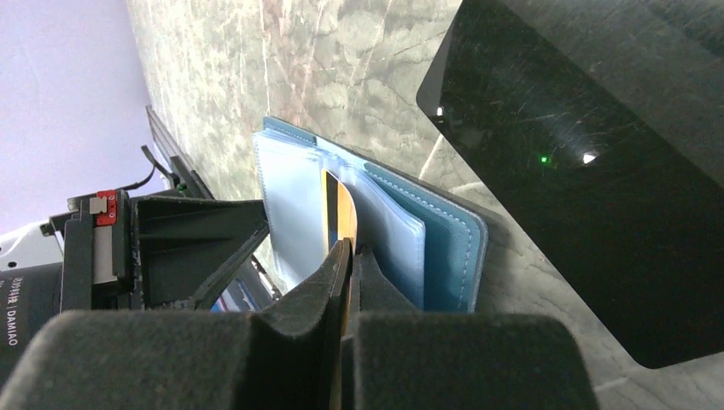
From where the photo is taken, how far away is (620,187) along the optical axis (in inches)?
2.82

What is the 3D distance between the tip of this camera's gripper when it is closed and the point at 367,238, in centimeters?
0.9

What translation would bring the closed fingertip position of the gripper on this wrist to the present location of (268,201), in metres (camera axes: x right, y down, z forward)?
(-0.052, -0.020, 0.066)

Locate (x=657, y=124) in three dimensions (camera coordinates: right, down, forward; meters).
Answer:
(0.051, -0.014, 0.064)

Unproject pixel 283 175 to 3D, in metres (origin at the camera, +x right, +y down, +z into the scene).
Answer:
(-0.045, -0.014, 0.193)

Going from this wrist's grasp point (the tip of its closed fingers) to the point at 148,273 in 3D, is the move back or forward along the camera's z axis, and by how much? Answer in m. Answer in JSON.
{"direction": "forward", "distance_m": 0.039}

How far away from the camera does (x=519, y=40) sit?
0.079m

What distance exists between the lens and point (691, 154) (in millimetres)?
62

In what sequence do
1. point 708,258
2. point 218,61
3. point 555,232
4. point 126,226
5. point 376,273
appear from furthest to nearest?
point 218,61
point 126,226
point 376,273
point 555,232
point 708,258

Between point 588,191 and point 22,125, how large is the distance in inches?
30.15

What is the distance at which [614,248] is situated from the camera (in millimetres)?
75

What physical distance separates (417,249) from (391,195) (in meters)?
0.023

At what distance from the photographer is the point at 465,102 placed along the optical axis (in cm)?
9.4

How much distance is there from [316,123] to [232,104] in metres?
0.123

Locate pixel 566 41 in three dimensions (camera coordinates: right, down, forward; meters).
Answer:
(0.039, -0.032, 0.072)

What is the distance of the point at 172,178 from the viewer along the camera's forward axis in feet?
1.649

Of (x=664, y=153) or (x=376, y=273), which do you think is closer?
(x=664, y=153)

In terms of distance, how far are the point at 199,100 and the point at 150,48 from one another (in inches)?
8.31

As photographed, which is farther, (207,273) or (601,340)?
(207,273)

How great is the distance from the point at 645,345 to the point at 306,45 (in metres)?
0.155

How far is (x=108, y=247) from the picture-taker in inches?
6.57

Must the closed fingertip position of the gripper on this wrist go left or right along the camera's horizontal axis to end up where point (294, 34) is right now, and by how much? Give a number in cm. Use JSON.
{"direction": "left", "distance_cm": 2.7}

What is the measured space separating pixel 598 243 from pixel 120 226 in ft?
0.626

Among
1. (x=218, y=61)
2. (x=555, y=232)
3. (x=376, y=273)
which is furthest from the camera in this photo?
(x=218, y=61)

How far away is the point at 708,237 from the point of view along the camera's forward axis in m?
0.063

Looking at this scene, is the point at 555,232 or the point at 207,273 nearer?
the point at 555,232

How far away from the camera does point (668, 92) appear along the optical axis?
0.062m
